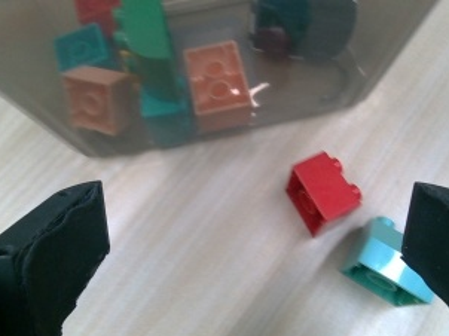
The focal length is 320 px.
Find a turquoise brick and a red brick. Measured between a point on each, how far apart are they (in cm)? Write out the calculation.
Turquoise brick: at (384, 262), depth ~ 13.7 cm
Red brick: at (323, 192), depth ~ 15.2 cm
Difference in the image plane ~ 3.7 cm
Depth difference = 15.2 - 13.7 = 1.5 cm
Straight-line distance = sqrt(difference in the image plane**2 + depth difference**2) = sqrt(3.7**2 + 1.5**2) = 4.0 cm
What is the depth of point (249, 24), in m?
0.118
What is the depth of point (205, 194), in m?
0.188
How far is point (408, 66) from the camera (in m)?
0.216
